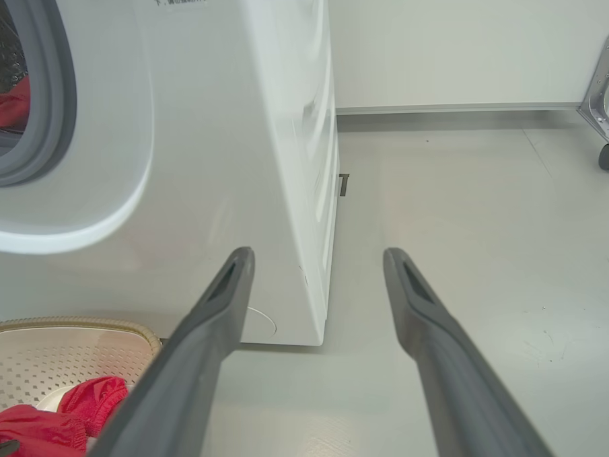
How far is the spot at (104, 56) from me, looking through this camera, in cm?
22.4 centimetres

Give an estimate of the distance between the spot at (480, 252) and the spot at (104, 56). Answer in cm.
56.3 centimetres

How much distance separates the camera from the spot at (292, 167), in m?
0.273 metres

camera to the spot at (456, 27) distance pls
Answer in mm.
670 millimetres

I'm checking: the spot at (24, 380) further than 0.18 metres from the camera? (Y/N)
Y

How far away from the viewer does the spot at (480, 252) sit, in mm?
557 millimetres

